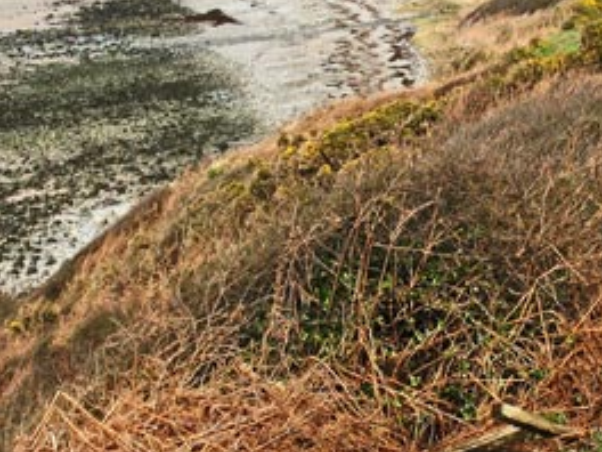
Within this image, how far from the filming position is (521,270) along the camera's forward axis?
27.2 feet

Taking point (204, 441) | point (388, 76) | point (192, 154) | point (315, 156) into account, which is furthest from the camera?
point (388, 76)

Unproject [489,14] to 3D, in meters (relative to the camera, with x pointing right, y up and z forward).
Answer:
(7.76, 8.72, 41.99)

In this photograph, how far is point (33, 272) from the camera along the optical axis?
2039 centimetres

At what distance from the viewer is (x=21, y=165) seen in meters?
27.1

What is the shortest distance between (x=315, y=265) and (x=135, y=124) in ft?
75.1

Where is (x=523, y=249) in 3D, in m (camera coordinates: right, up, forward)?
(1.78, -0.19, 8.18)

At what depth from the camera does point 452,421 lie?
781cm

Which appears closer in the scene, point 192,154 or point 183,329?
point 183,329

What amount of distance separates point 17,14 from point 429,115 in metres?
38.0

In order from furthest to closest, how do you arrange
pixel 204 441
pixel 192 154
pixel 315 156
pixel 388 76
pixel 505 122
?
pixel 388 76, pixel 192 154, pixel 315 156, pixel 505 122, pixel 204 441

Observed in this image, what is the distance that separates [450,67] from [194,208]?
16.1m

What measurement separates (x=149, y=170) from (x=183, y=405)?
1934cm

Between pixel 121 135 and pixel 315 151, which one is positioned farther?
pixel 121 135

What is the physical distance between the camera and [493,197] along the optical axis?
28.5ft

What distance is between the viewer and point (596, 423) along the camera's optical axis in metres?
7.43

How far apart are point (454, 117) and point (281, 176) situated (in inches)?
134

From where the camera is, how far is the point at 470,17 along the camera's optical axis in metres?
43.6

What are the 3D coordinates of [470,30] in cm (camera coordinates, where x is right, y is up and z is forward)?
(658, 757, 3953)

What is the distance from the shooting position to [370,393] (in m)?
7.97

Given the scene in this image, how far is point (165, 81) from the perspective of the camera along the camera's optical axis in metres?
36.4

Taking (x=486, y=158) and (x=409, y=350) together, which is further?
(x=486, y=158)

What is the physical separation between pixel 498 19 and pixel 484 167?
1267 inches
